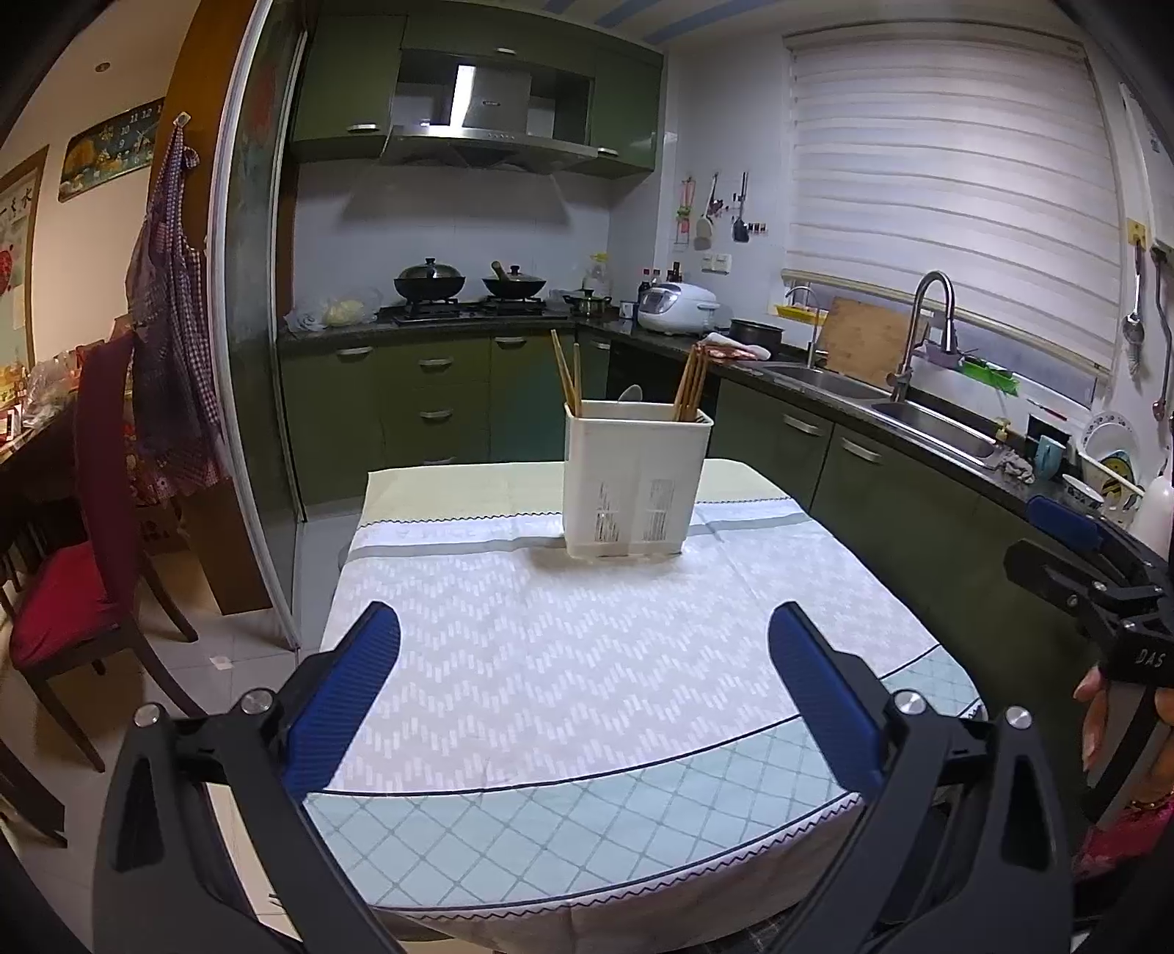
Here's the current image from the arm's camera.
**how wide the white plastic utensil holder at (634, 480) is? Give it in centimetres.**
Around 14.0 centimetres across.

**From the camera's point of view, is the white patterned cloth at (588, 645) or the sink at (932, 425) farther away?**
The sink is farther.

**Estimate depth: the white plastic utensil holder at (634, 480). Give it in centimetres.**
I'd estimate 44.7 centimetres.

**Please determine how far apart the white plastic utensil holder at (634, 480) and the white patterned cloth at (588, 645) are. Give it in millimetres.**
They're about 168 millimetres apart.

